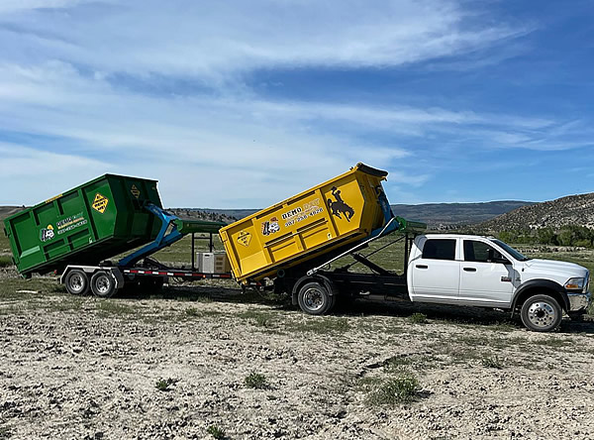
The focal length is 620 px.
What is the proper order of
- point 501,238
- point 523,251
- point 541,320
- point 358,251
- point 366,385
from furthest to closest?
point 501,238
point 523,251
point 358,251
point 541,320
point 366,385

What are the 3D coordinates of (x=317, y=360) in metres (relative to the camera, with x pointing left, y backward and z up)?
(-0.30, -9.04, -2.06)

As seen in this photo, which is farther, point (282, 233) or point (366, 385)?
point (282, 233)

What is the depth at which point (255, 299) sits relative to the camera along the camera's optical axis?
1625 centimetres

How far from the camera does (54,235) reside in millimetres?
16609

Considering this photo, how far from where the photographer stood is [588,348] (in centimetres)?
1032

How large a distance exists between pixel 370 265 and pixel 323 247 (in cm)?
133

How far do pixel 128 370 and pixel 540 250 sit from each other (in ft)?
113

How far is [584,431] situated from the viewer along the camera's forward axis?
19.9 feet

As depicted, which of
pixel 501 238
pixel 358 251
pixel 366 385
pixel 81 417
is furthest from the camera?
pixel 501 238

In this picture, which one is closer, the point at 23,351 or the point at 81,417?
the point at 81,417

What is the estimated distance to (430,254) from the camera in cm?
1262

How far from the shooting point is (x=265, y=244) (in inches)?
543

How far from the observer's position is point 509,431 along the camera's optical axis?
608 centimetres

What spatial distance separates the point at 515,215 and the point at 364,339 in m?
69.5

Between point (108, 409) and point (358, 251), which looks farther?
point (358, 251)

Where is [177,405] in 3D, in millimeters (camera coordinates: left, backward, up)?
(1312, -6770, -2042)

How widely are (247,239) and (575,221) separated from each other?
57.8m

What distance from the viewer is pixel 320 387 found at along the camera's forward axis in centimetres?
755

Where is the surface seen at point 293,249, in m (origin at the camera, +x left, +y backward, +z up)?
(0.08, -13.52, -0.64)

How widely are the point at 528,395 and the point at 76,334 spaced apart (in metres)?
7.42

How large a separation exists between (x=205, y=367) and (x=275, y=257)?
5.39m

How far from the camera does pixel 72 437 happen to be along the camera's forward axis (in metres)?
5.80
